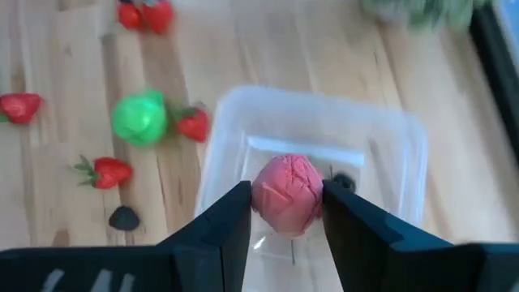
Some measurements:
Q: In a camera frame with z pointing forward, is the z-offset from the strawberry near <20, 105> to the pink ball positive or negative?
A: negative
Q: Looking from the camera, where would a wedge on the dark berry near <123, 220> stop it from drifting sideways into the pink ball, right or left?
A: right
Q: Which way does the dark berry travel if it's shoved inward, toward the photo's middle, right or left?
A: right
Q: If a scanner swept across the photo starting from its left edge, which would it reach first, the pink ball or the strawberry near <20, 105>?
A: the strawberry
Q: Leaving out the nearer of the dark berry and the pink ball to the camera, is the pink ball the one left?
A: no
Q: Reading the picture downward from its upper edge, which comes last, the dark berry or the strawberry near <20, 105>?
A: the dark berry
